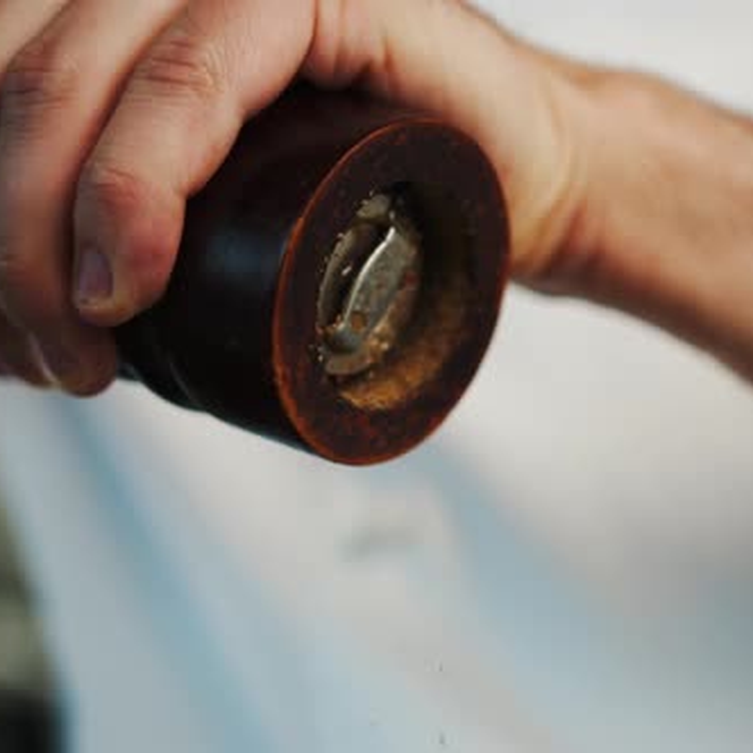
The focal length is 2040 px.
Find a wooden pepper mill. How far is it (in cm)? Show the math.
Location: (332, 282)
Edge pixels: (209, 413), (468, 137)
Size in pixels = sqrt((468 - 209)^2 + (413 - 137)^2) = 378 px
Physical size: about 6.5 cm
Distance from the camera = focal length * physical size / size in pixels = 2040 * 6.5 / 378 = 35.1 cm
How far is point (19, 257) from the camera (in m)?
0.369
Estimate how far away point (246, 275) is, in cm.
33.6
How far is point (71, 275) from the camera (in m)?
0.371
